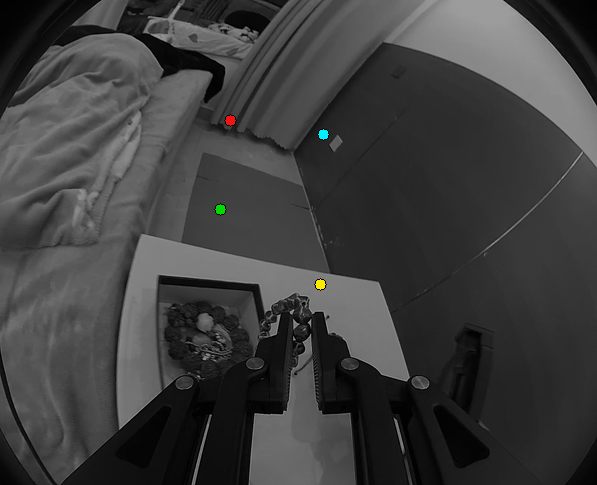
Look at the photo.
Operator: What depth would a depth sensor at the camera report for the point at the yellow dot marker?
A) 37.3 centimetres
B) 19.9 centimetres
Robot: A) 37.3 centimetres
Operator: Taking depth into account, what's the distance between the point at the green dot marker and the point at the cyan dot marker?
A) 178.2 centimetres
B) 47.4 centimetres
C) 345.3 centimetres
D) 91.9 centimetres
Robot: D) 91.9 centimetres
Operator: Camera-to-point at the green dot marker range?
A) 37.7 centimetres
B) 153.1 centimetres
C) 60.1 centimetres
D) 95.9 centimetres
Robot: D) 95.9 centimetres
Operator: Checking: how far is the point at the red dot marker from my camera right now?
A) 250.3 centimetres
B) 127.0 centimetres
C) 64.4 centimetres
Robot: B) 127.0 centimetres
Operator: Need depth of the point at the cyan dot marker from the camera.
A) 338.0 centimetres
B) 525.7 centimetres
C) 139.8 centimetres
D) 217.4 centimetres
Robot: C) 139.8 centimetres
